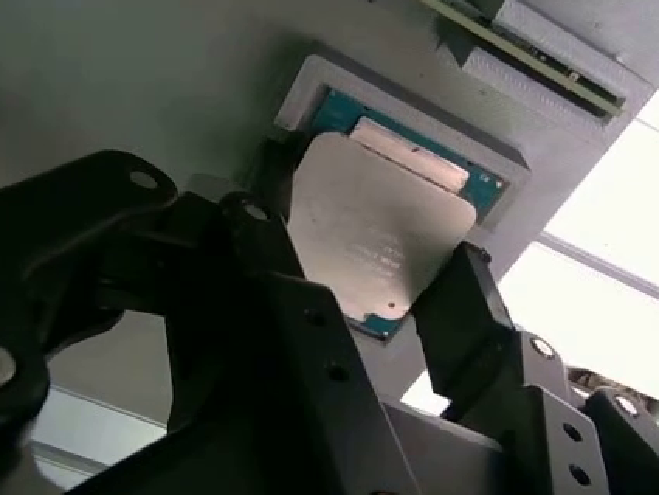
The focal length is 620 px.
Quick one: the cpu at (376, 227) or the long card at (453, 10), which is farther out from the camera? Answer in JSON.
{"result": "cpu"}
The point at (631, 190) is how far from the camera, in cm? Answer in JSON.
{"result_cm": 16.1}
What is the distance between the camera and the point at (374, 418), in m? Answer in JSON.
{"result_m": 0.076}
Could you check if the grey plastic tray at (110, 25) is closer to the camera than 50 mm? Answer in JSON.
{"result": false}
